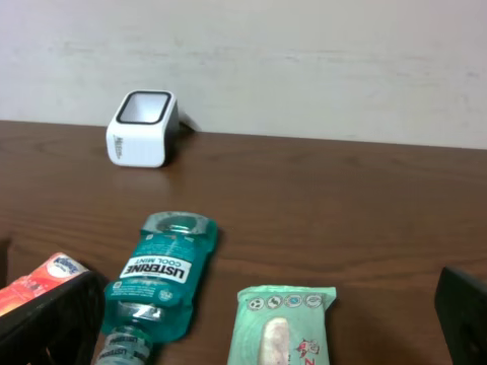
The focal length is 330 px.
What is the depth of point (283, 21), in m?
0.516
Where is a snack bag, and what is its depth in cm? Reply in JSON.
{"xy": [279, 331], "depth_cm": 23.2}
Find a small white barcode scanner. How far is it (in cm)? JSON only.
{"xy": [143, 126], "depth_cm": 47.7}
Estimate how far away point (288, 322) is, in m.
0.237
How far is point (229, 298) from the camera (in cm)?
29.4
